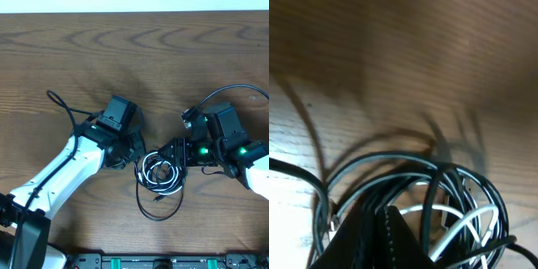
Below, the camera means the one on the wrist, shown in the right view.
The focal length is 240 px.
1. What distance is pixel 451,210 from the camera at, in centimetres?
I'd estimate 17.1 centimetres.
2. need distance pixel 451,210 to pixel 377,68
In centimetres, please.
I'd say 10.7 centimetres.
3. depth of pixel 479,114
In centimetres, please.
Looks like 18.2 centimetres.
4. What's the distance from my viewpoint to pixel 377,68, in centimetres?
13.4 centimetres or so.
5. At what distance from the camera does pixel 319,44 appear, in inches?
Depth: 4.6 inches.
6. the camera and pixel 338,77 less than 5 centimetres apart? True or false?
false
